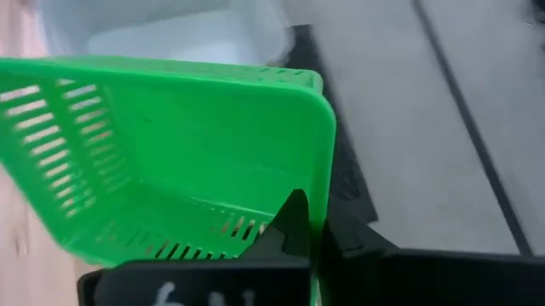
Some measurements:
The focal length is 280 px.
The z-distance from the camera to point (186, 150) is 17.0 centimetres.
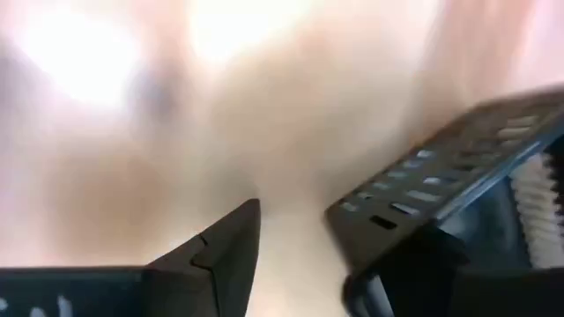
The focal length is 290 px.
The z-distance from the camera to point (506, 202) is 13.6 centimetres.
